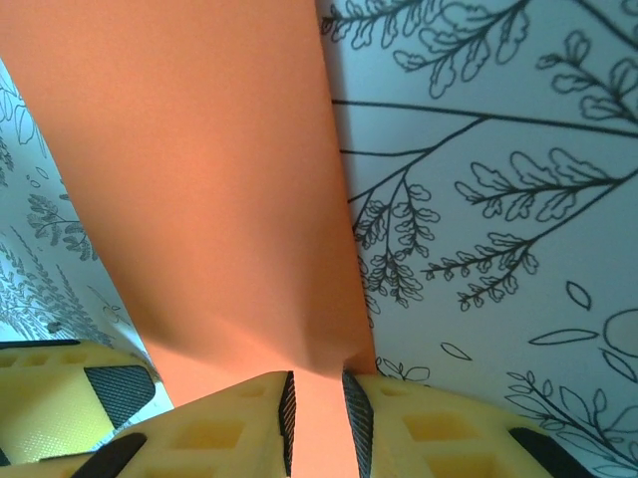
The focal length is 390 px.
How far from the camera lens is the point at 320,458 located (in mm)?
116

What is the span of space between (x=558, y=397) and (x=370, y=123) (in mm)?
55

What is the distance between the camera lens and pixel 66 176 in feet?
0.374

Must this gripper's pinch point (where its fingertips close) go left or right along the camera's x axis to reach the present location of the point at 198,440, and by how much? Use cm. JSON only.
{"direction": "left", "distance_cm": 2.3}

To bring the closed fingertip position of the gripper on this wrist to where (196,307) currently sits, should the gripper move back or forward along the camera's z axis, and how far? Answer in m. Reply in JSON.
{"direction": "forward", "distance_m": 0.017}

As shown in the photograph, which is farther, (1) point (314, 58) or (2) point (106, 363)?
(2) point (106, 363)

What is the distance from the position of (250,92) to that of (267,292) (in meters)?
0.045

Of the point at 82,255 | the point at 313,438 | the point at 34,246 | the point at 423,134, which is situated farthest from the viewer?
the point at 34,246

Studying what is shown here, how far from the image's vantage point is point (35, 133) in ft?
0.366

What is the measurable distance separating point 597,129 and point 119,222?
11.2 centimetres

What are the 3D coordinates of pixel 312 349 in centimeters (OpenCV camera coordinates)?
(-0.2, 2.6, 9.2)

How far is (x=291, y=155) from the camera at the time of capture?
0.067 metres

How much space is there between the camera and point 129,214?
0.105m

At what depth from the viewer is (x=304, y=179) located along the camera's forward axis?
2.68 inches

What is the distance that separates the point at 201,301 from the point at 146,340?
0.170ft

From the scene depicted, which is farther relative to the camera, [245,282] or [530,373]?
[245,282]

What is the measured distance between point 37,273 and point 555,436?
0.652ft

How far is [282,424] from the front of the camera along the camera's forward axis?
0.077 meters

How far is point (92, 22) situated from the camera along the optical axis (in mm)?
77

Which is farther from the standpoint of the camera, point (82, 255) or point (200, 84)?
point (82, 255)

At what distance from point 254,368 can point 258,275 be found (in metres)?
0.037

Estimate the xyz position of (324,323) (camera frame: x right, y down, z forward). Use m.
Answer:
(0.001, 0.018, 0.085)

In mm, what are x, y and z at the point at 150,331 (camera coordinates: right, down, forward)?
(-61, 33, 137)

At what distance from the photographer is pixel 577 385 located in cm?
6.2

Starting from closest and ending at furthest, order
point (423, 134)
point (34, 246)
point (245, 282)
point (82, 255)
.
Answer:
point (423, 134), point (245, 282), point (82, 255), point (34, 246)

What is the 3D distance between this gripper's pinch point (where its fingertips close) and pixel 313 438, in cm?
3.0

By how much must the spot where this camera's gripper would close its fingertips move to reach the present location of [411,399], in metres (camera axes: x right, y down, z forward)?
(0.016, -0.005, -0.020)
